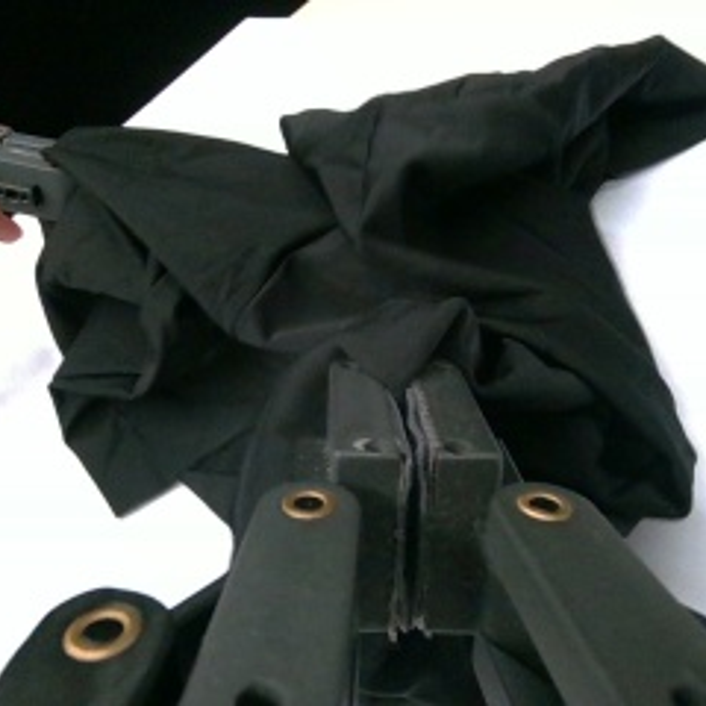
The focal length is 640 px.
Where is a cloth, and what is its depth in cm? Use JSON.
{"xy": [389, 248], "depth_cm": 18.8}
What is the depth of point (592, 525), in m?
0.067
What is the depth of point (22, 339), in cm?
38.6
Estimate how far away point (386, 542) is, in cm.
8.1
